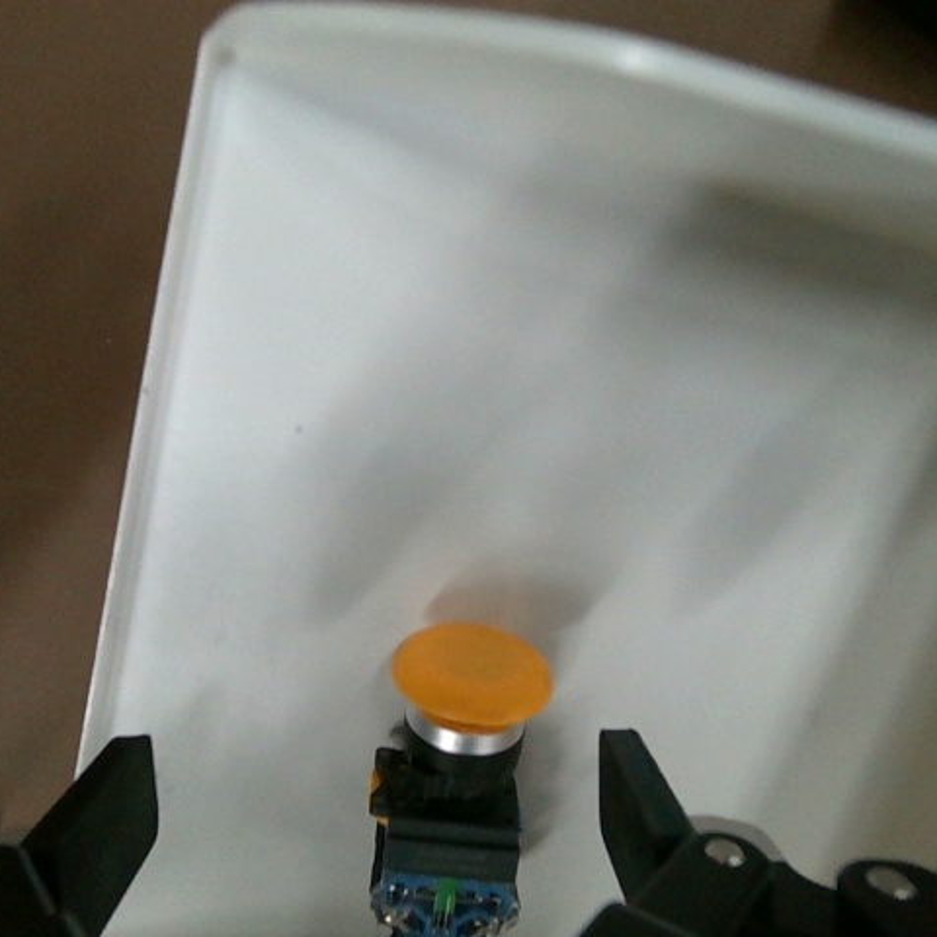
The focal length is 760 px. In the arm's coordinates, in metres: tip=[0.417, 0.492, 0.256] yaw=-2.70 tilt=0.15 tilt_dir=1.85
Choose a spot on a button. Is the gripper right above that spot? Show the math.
Button: at (461, 750)
Spot straight below the gripper: (387, 677)
Gap right in the picture ~ 0.019 m
Gap up in the picture ~ -0.013 m
Picture right, in the arm's axes = (cos(yaw), sin(yaw)) = (cos(-2.70), sin(-2.70)) = (-0.904, -0.427)
Picture up, in the arm's axes = (-sin(yaw), cos(yaw)) = (0.427, -0.904)
Move = gap right * picture right + gap up * picture up = 0.019 * (-0.904, -0.427) + (-0.013) * (0.427, -0.904) = (-0.023, 0.004) m
New position = tip + move = (0.417, 0.492) + (-0.023, 0.004) = (0.394, 0.496) m
Length of the move = sqrt((-0.023)**2 + 0.004**2) = 0.023 m
Lined up (within 0.02 m)? 0.023 >= 0.02, so no
